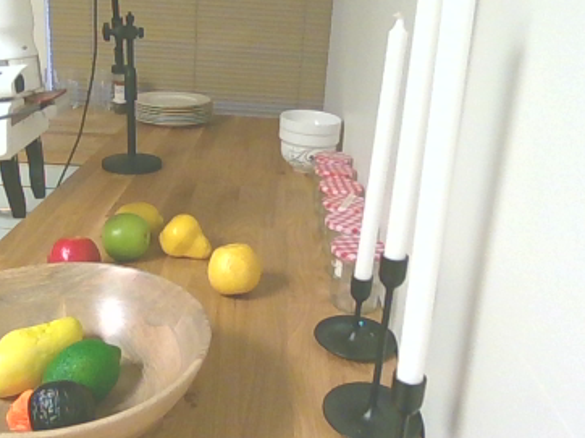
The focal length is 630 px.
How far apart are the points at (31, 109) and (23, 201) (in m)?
0.138
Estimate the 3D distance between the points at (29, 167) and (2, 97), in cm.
17.6
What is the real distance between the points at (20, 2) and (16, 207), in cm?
27.8
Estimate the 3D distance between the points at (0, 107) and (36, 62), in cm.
9.8
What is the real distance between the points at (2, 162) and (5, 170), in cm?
1.3
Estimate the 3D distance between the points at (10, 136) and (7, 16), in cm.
15.5
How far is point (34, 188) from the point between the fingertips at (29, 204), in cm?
4.2
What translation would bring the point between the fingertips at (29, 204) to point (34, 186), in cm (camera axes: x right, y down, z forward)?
-0.3, -2.7, 3.4
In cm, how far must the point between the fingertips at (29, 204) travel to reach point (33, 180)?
4.8
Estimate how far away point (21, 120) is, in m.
0.870
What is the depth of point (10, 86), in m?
0.803
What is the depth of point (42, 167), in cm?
96.7
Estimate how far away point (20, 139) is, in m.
0.860
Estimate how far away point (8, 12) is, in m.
0.821
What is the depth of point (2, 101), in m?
0.807
